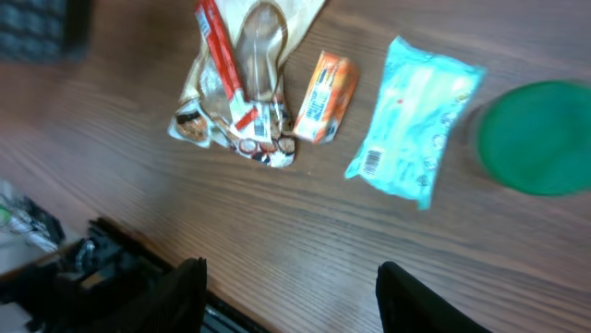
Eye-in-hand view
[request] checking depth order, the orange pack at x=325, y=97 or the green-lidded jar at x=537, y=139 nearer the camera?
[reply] the green-lidded jar
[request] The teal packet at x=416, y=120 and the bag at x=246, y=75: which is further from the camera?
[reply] the bag
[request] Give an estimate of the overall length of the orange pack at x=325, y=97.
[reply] 73 mm
